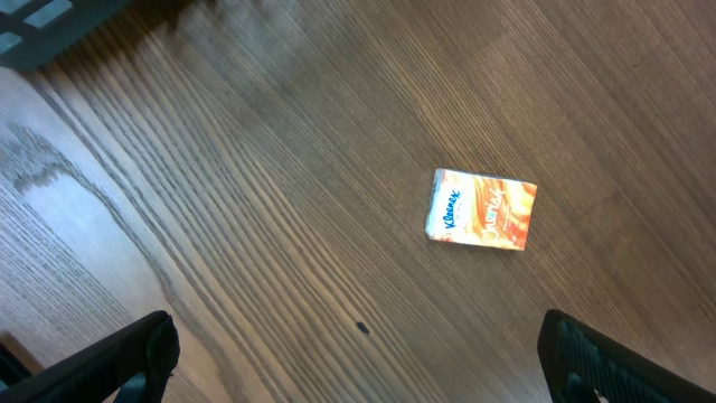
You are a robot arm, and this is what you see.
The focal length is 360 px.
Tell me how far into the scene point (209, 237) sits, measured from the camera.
27.7 cm.

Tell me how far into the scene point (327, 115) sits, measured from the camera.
28.0 cm.

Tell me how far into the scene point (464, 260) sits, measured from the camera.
29.5 cm.

